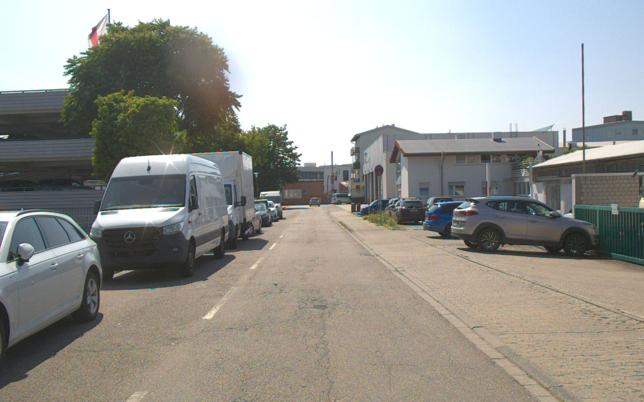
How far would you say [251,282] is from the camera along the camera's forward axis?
1246 cm

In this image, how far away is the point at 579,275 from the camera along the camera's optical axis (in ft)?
44.0

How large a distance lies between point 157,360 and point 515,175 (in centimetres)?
5355

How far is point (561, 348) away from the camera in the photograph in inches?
260

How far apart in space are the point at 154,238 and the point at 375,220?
26.1 m

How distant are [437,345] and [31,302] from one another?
14.2 ft

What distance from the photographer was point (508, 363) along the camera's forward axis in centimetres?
621

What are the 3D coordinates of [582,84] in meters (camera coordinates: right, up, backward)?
(9.00, 3.85, -21.18)

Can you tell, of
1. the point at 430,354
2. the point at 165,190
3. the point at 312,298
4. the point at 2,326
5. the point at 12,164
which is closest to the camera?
the point at 2,326

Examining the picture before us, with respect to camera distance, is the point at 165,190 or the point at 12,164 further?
the point at 12,164

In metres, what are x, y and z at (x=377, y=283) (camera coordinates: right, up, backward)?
(1.09, -1.57, -12.18)

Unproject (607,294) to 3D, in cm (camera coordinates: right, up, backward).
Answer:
(484, -152, -1035)

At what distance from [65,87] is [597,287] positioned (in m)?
31.7

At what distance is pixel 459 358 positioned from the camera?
21.1ft

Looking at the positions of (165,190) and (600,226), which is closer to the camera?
(165,190)

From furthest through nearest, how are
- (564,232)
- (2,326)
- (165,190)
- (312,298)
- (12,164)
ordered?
(12,164) → (564,232) → (165,190) → (312,298) → (2,326)

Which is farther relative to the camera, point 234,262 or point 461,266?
point 234,262

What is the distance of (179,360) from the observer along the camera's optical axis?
6.48 meters

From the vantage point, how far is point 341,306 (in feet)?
31.8

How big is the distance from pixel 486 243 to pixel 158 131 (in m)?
12.6

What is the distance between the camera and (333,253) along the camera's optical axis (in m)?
19.3

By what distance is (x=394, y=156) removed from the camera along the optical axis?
65.2 meters

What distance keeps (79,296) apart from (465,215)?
44.0 ft
